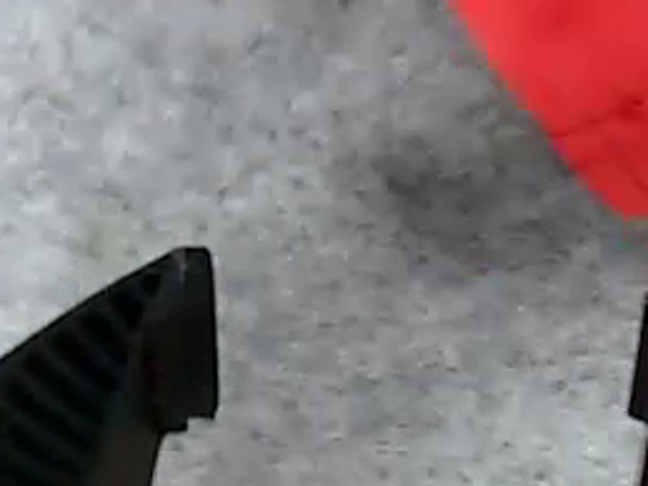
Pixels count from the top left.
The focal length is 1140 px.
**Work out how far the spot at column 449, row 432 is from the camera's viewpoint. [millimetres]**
~185 millimetres

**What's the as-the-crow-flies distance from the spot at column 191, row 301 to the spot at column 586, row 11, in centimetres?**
~5.9 centimetres

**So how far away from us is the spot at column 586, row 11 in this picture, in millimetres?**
~138 millimetres

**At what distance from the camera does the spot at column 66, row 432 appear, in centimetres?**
~10.2 centimetres

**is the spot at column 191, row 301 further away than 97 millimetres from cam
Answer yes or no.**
yes

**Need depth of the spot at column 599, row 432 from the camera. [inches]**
~7.3 inches

